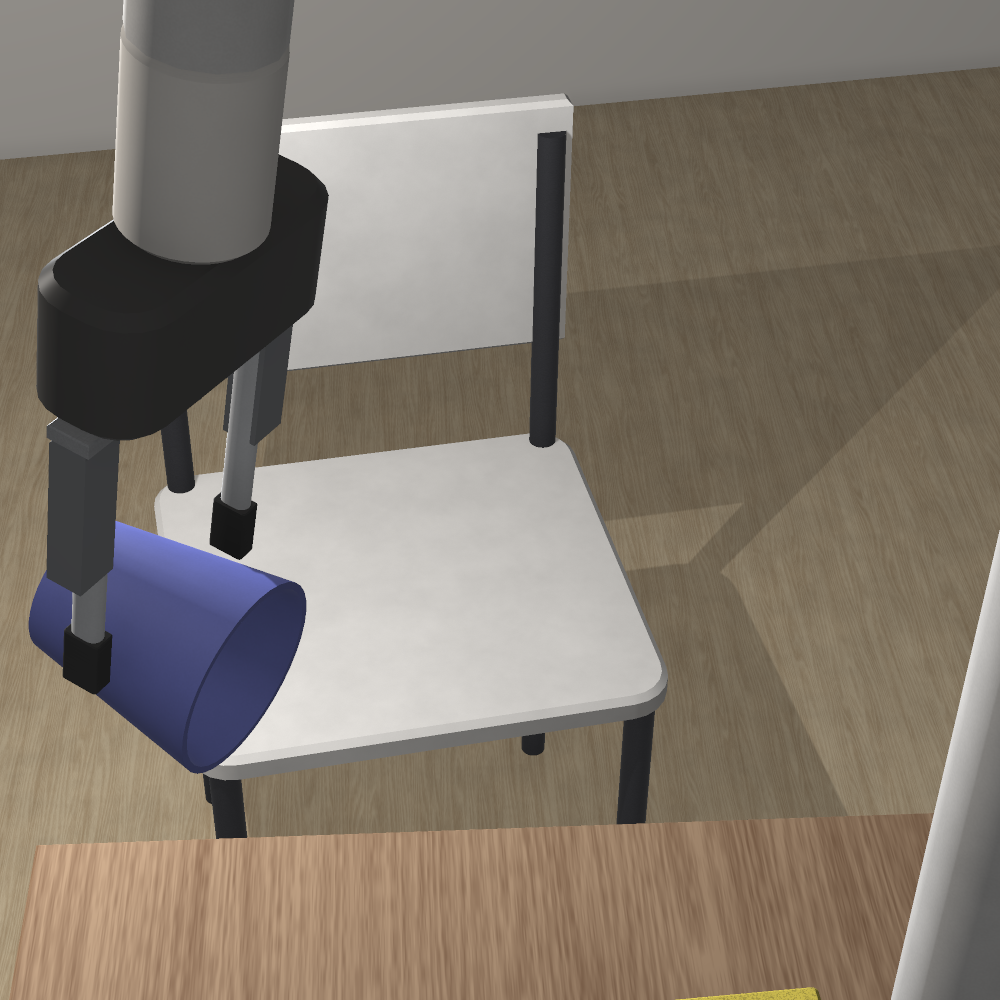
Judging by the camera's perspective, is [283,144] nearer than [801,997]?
No

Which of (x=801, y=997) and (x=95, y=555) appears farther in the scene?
(x=801, y=997)

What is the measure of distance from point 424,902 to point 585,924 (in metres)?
0.085

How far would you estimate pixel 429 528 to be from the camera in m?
1.896

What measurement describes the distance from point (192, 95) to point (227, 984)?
0.537 metres

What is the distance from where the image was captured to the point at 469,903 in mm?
997

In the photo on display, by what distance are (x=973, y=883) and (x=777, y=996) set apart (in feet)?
1.191

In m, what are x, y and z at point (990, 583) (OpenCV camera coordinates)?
(0.138, 0.023, 0.535)

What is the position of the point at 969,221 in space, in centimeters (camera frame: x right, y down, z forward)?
(81.7, -48.5, 331.3)

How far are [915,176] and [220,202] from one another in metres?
3.012

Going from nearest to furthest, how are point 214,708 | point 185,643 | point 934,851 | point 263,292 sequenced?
point 934,851 < point 263,292 < point 185,643 < point 214,708

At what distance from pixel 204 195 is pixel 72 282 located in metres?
0.049

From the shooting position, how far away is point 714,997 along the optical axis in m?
0.920

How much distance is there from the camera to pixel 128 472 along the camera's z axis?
272.0 cm

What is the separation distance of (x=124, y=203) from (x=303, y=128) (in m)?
1.166

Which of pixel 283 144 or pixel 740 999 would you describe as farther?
pixel 283 144

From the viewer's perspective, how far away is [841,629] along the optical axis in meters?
2.473

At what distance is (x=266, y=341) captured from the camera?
25.78 inches

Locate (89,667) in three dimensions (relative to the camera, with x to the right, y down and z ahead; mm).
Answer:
(-149, 61, 691)

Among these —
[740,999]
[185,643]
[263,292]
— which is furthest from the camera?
[740,999]

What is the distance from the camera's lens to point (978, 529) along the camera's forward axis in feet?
8.658

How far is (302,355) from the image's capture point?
6.177 ft

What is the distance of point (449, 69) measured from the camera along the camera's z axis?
354.1 centimetres
